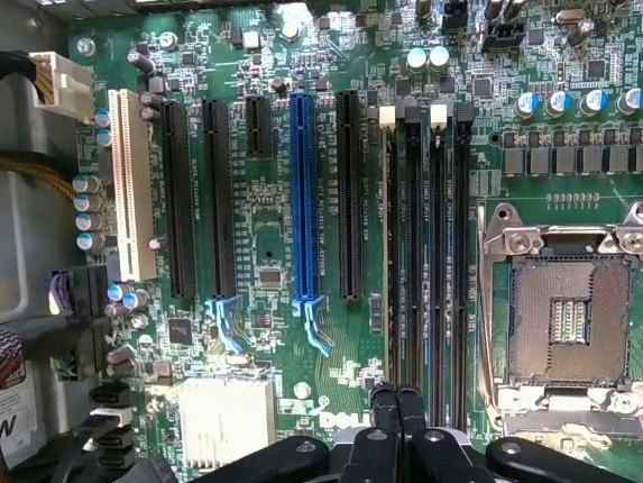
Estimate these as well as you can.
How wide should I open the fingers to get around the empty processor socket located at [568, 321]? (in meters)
approximately 0.047 m
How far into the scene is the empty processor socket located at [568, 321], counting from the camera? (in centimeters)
approximately 19.3 cm
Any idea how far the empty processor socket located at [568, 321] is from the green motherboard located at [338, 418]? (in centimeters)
approximately 11.4 cm
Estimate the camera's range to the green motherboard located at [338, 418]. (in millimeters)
approximately 213 mm
